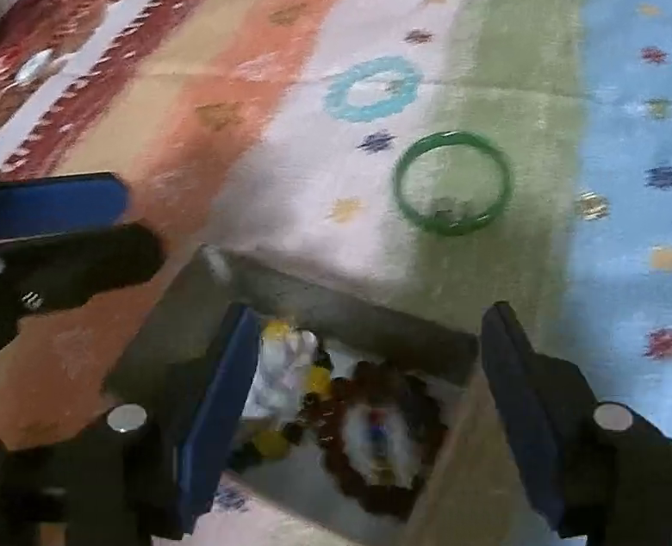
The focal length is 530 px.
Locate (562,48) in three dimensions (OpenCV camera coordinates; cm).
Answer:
(17.4, -16.8, 35.3)

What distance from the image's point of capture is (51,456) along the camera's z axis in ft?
0.25

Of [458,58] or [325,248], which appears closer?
[325,248]

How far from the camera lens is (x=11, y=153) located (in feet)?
1.45

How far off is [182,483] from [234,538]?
7.63 inches

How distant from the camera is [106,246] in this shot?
0.13m

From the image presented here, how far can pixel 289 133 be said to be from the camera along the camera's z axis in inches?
14.61

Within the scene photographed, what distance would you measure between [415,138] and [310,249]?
10.5cm

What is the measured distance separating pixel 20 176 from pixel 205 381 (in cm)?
43.6

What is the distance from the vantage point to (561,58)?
34.8cm

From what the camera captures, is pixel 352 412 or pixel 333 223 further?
pixel 333 223

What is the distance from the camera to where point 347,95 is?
1.242ft

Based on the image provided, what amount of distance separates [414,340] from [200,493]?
0.16 m

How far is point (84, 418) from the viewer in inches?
11.15

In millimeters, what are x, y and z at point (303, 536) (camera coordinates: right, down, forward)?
(-17, 127, 231)

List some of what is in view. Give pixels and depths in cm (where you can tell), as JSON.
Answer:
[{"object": "box", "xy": [439, 358], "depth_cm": 23.0}, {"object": "green bangle", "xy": [451, 183]}]

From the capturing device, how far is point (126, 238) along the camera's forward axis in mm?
129

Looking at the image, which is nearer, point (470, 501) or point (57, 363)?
point (470, 501)
